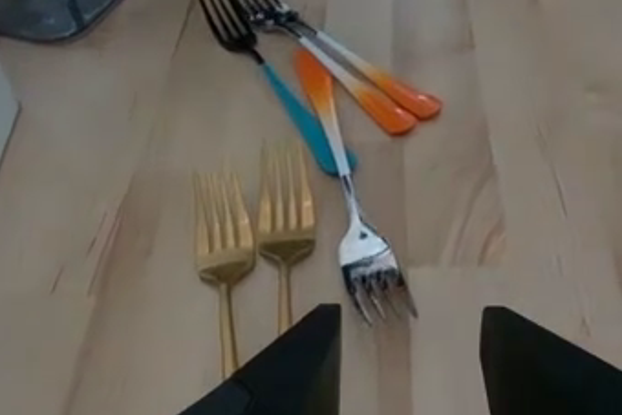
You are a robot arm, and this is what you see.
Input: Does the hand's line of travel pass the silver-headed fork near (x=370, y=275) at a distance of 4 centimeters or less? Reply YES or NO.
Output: NO
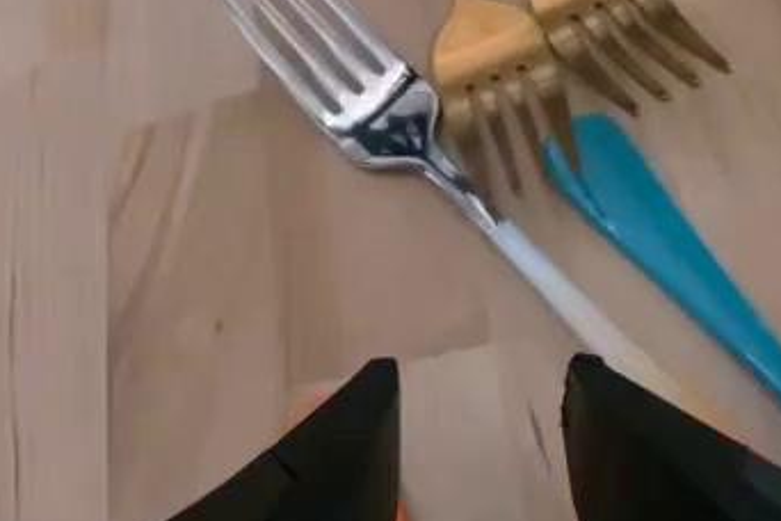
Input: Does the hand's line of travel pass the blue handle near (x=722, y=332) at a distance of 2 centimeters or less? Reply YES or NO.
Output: NO
